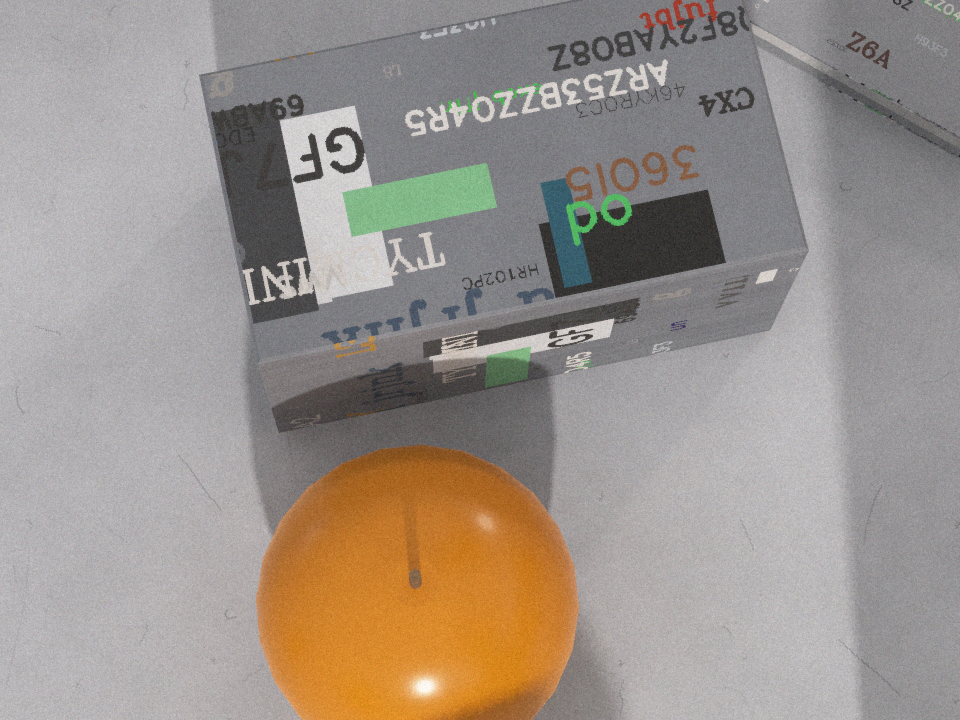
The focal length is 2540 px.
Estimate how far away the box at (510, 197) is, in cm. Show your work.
Physical span ≈ 11.9 cm
Endpoints: (235, 254), (780, 142)
Apparent span = √((780 - 235)² + (254 - 142)²) = 556 px
Distance = focal length · physical span / apparent span = 2540 · 11.9 / 556 = 54.4 cm
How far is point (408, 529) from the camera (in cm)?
53.1
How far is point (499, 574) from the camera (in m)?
0.531
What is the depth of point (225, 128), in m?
0.545
